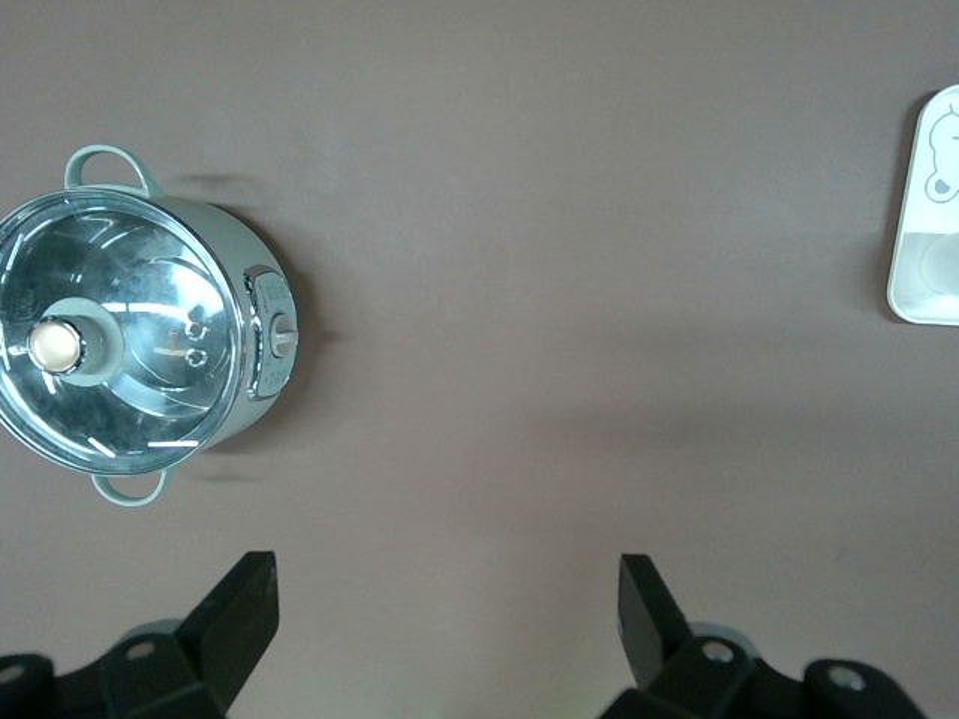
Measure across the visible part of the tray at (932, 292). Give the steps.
True size ≈ 20.1 cm
Edges: (922, 110), (922, 324)
Size in pixels = 324 - 110 = 214 px
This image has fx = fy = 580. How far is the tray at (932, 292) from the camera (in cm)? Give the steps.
Depth = focal length · true size / size in pixels = 580 · 20.1 / 214 = 54.5 cm
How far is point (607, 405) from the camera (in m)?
0.608
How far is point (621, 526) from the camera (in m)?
0.629
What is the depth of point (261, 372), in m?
0.510
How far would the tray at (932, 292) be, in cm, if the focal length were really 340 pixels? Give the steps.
Depth = focal length · true size / size in pixels = 340 · 20.1 / 214 = 31.9 cm
